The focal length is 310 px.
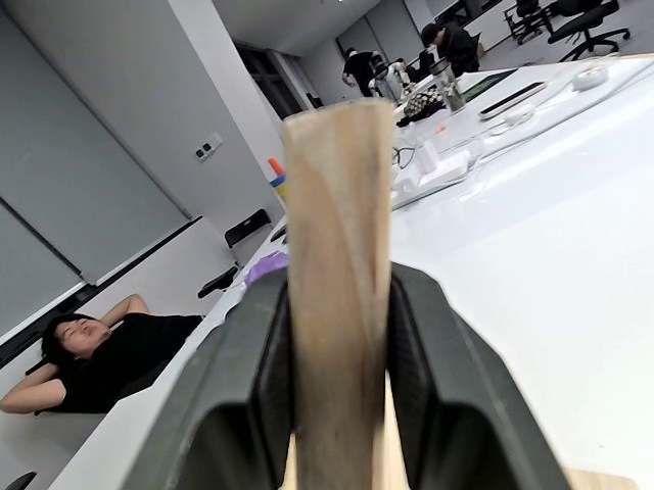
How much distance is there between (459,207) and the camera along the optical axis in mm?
507

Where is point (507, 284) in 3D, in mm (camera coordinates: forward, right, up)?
(307, 173, -25)

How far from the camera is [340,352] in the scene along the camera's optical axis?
70 millimetres

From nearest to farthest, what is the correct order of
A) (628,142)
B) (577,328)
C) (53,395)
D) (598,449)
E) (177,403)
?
(177,403) → (598,449) → (577,328) → (628,142) → (53,395)

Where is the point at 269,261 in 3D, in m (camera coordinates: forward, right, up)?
(0.701, -0.142, -0.006)

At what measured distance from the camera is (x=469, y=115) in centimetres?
93.8

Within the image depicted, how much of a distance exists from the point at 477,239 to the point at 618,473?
285 millimetres

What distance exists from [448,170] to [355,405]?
0.611 m

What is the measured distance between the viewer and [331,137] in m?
0.066

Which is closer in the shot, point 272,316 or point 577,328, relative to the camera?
point 272,316

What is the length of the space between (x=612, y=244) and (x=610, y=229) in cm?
2.4

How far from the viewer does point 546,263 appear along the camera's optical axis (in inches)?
11.84

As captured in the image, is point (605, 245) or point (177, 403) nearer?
point (177, 403)

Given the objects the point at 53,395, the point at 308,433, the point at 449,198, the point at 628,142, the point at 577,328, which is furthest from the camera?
the point at 53,395

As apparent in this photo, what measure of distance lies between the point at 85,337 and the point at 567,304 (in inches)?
64.97

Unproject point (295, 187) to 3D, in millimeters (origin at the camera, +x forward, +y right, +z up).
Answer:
(67, -8, 16)

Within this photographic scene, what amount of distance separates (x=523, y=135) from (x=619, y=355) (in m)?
0.518

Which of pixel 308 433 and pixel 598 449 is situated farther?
pixel 598 449

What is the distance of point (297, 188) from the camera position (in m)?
0.067

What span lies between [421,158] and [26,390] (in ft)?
5.235

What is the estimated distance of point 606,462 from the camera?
0.161m

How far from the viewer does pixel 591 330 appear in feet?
0.734

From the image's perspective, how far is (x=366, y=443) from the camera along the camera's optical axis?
7.5 centimetres
